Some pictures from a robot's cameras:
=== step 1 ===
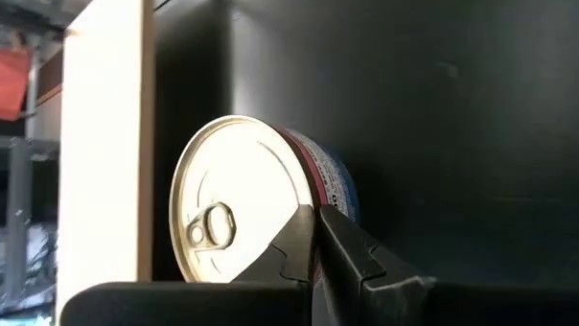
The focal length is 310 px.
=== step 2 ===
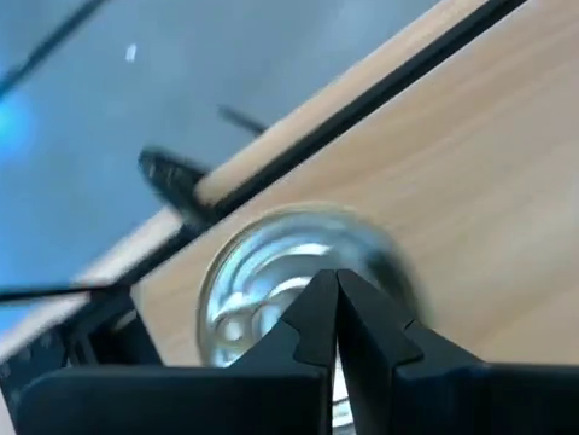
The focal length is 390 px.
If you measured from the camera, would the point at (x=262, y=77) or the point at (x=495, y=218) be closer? point at (x=495, y=218)
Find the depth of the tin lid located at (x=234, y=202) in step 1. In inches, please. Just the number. 5.1
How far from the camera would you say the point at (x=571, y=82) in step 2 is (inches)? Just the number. 6.1
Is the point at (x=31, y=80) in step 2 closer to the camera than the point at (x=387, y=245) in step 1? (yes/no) No
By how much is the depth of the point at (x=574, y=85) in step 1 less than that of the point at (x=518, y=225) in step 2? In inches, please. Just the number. 1.7
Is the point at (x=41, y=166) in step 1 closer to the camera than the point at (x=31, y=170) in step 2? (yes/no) No
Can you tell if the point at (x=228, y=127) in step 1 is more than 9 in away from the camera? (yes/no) No
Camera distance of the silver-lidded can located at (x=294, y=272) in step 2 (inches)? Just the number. 6.9
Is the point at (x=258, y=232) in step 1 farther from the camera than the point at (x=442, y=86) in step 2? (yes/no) No
